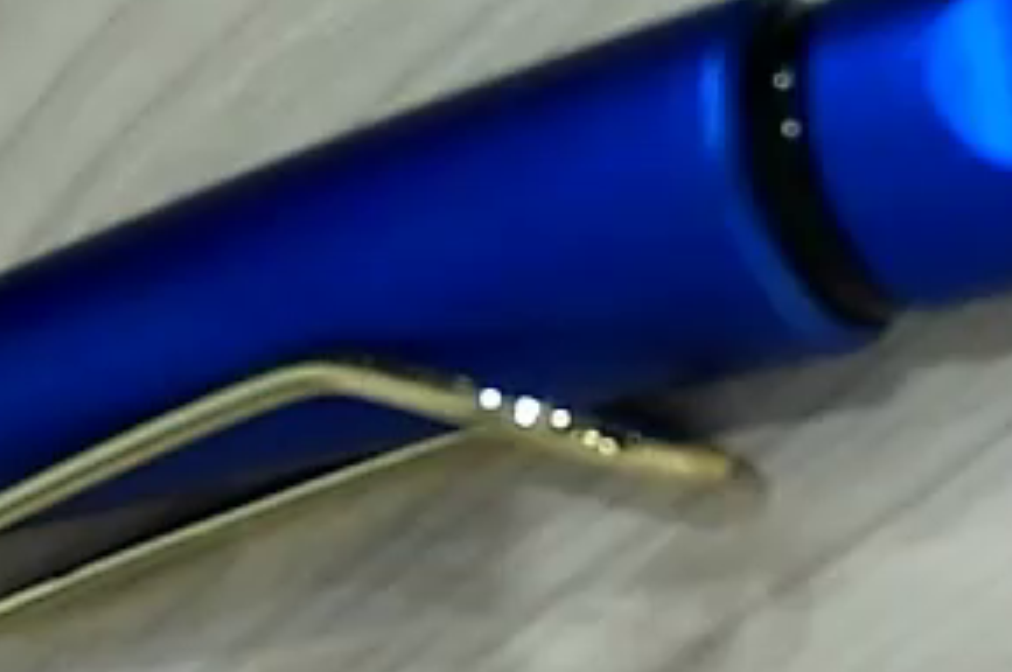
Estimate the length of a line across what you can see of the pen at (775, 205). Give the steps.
Physical size ~ 1.3 cm
Edge pixels: (708, 7), (826, 352)
Size in the image = sqrt((826 - 708)**2 + (352 - 7)**2) = 365 px
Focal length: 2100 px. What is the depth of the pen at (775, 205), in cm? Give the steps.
Distance from the camera = focal length * physical size / size in the image = 2100 * 1.3 / 365 = 7.5 cm
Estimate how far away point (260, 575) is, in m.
0.091
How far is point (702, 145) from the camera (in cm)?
7.0
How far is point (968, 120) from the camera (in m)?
0.067
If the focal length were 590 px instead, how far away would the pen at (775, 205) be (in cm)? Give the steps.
Distance from the camera = focal length * physical size / size in the image = 590 * 1.3 / 365 = 2.1 cm
